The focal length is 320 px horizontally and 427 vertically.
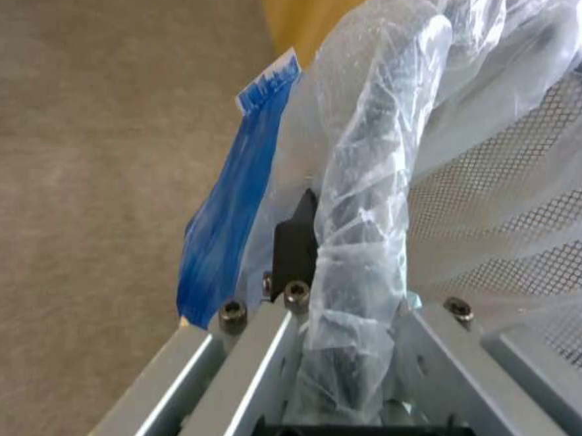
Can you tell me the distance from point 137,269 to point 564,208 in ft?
1.470

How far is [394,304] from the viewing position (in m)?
0.097

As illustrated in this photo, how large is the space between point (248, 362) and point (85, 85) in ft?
1.742

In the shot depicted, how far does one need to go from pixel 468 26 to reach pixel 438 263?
0.146 m

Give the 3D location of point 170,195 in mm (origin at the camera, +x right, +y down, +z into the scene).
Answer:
(-183, -26, 492)

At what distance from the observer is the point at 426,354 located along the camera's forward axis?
0.084 metres

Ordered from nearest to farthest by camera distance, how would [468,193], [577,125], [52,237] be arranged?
[577,125], [468,193], [52,237]

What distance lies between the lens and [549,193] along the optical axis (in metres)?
0.191

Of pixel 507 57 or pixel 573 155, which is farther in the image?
pixel 573 155

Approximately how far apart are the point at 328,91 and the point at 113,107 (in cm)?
48.0

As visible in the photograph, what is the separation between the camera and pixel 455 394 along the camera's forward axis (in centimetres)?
7.4

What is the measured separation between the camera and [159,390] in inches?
2.82

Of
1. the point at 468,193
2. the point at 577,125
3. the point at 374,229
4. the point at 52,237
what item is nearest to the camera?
the point at 374,229

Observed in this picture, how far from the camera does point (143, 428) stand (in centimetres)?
6.4

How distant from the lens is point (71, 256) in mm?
404

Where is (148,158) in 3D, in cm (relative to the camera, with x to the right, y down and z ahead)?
(-21.9, -6.8, 49.4)

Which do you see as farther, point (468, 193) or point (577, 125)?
point (468, 193)

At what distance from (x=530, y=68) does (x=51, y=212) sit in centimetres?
49.3

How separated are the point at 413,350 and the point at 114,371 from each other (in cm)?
40.2

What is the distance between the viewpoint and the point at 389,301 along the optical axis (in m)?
0.097

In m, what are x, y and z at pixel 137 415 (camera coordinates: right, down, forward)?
(-0.032, 0.031, 0.066)

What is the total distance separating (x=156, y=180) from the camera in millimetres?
489
